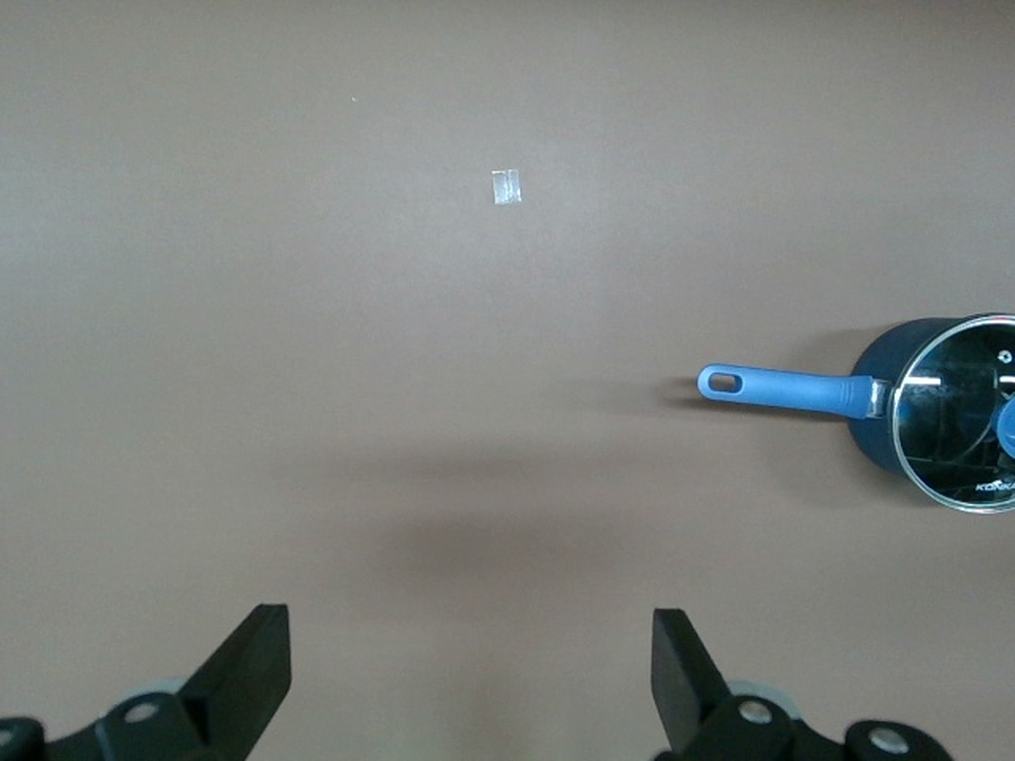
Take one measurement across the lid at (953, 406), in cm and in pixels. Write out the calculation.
Actual size ≈ 15.6 cm
Edge pixels: (953, 327), (953, 506)
Apparent size = 506 - 327 = 179 px
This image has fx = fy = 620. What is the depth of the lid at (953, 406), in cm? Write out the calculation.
Distance from the camera = focal length * actual size / apparent size = 620 * 15.6 / 179 = 54.0 cm
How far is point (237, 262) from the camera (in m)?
0.58
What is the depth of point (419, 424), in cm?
59.9
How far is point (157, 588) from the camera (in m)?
0.62
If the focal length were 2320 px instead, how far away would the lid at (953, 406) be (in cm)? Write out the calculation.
Distance from the camera = focal length * actual size / apparent size = 2320 * 15.6 / 179 = 202.2 cm
